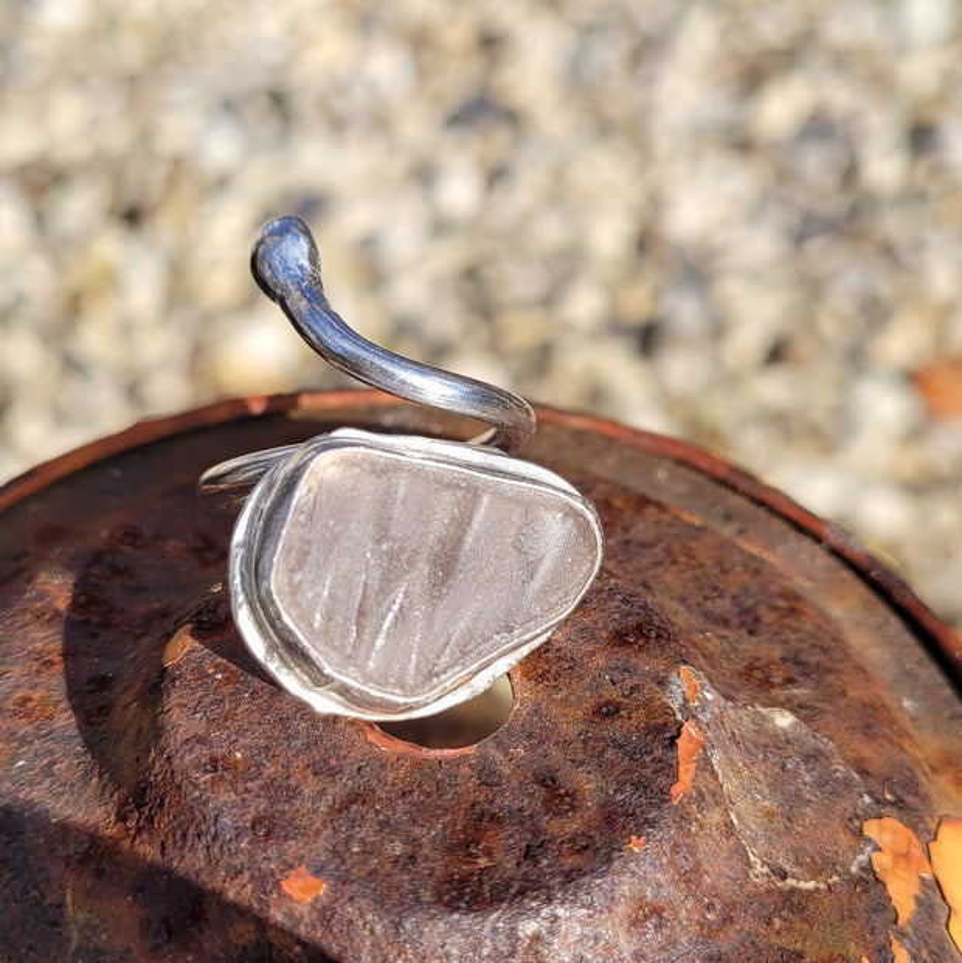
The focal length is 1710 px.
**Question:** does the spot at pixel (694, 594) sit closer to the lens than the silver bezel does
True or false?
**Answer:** false

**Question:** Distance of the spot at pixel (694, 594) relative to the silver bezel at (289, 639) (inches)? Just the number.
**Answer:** 1.5

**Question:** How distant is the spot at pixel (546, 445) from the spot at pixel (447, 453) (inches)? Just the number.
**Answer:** 1.9

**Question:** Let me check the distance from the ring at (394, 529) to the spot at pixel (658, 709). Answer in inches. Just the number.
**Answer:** 0.8

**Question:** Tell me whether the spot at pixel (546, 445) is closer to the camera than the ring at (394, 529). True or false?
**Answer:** false

